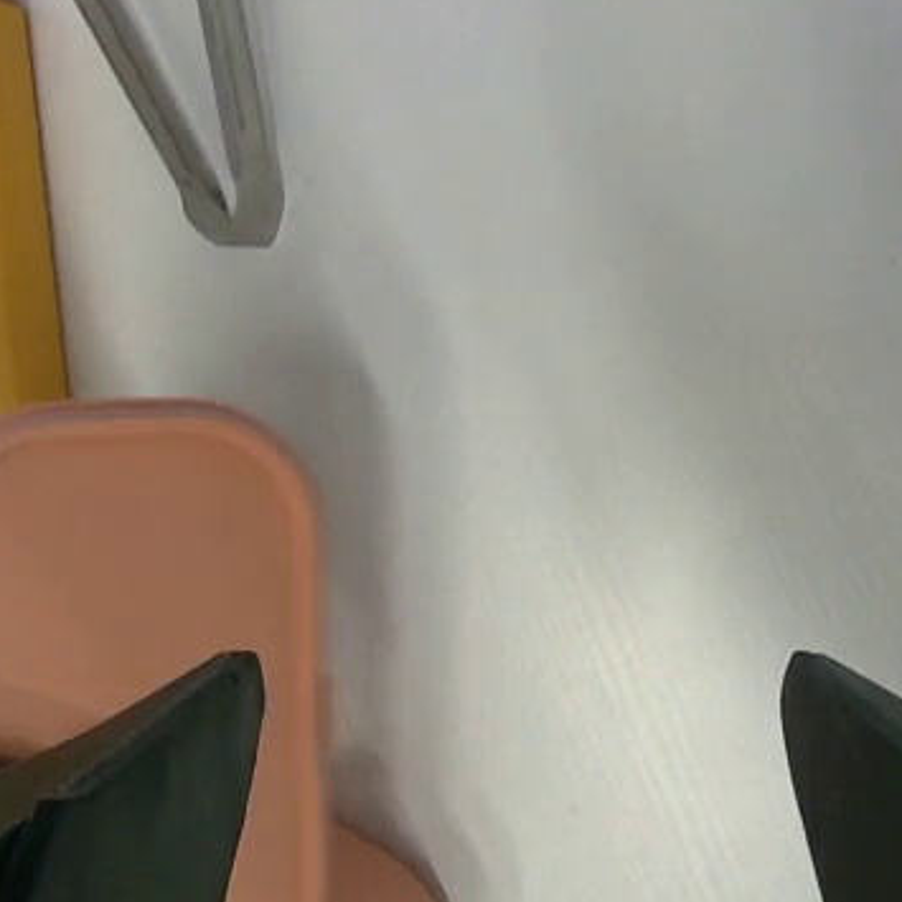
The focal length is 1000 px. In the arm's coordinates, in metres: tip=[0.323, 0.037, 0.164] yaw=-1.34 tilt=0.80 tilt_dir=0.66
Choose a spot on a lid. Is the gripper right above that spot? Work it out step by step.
Lid: pixel (100, 547)
Where the gripper would land: (731, 537)
Offset right in the picture ≈ -0.139 m
Offset up in the picture ≈ 0.004 m
Picture right, in the arm's axes = (cos(yaw), sin(yaw)) = (cos(-1.34), sin(-1.34)) = (0.229, -0.973)
Picture up, in the arm's axes = (-sin(yaw), cos(yaw)) = (0.973, 0.229)
Move = offset right × picture right + offset up × picture up = -0.139 × (0.229, -0.973) + 0.004 × (0.973, 0.229) = (-0.028, 0.136) m
New position = tip + move = (0.323, 0.037) + (-0.028, 0.136) = (0.295, 0.173) m
Length of the move = √((-0.028)² + 0.136²) = 0.139 m
Lined up (within 0.02 m)? 0.139 ≥ 0.02, so no
